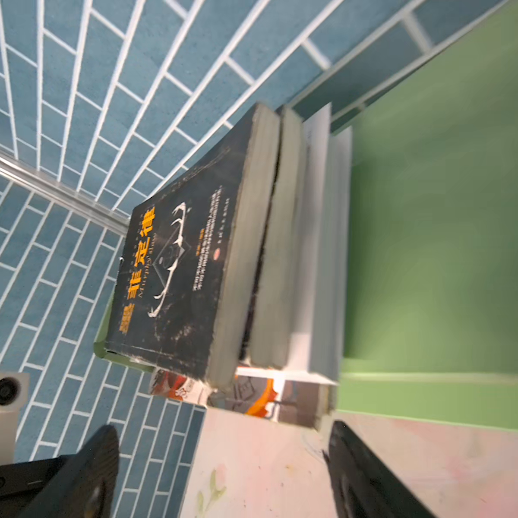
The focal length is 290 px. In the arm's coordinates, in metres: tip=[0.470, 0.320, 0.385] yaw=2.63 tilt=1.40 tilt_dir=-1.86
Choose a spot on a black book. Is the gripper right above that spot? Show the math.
Black book: pixel (197, 229)
Going straight down, the gripper lands at: (374, 484)
Offset right in the image ~ -0.016 m
Offset up in the image ~ 0.125 m
Image right, in the arm's axes = (cos(yaw), sin(yaw)) = (cos(2.63), sin(2.63)) = (-0.872, 0.490)
Image up, in the arm's axes = (-sin(yaw), cos(yaw)) = (-0.490, -0.872)
Move = offset right * image right + offset up * image up = -0.016 * (-0.872, 0.490) + 0.125 * (-0.490, -0.872) = (-0.047, -0.117) m
Goal = tip + move = (0.470, 0.320) + (-0.047, -0.117) = (0.423, 0.203) m
Length of the move = sqrt((-0.047)**2 + (-0.117)**2) = 0.126 m
Lined up (within 0.02 m)? 0.126 >= 0.02, so no
